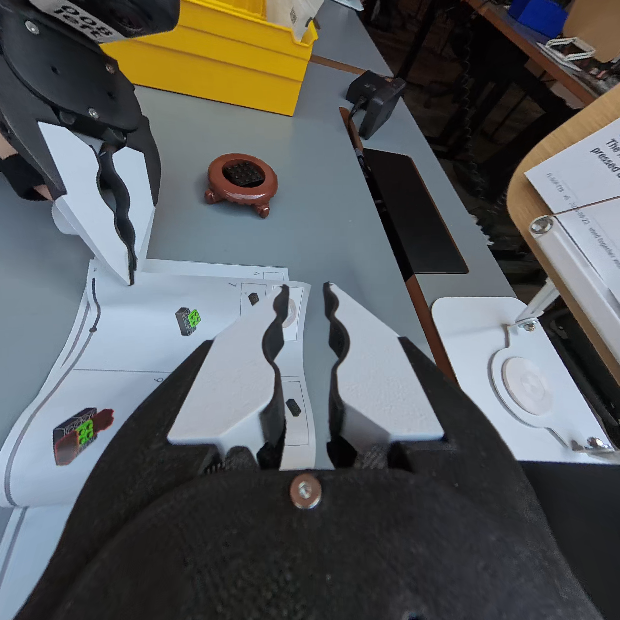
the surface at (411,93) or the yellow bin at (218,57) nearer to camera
The yellow bin at (218,57)
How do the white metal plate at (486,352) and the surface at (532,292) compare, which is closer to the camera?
The white metal plate at (486,352)
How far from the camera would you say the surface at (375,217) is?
About 36.3 cm
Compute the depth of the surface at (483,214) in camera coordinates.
About 158.7 cm
